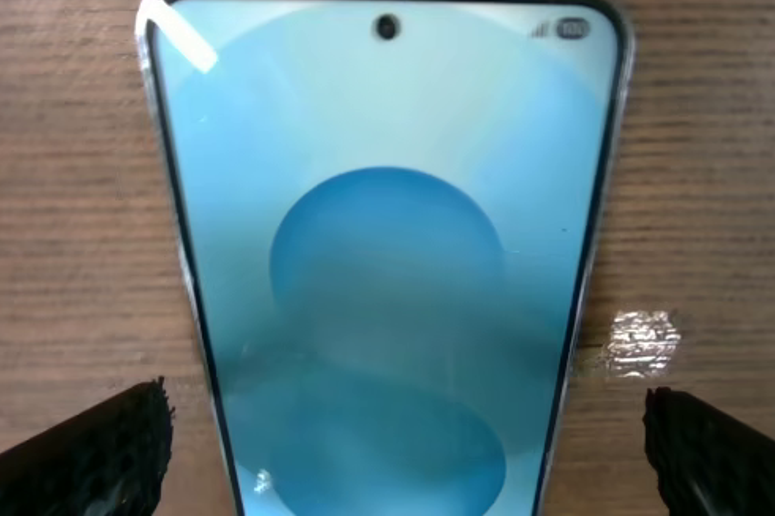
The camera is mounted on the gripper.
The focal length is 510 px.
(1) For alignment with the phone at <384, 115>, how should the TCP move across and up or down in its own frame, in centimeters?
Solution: Left: 0.4 centimeters, up: 5.4 centimeters.
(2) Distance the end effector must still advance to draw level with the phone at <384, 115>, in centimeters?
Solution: 0.7 centimeters.
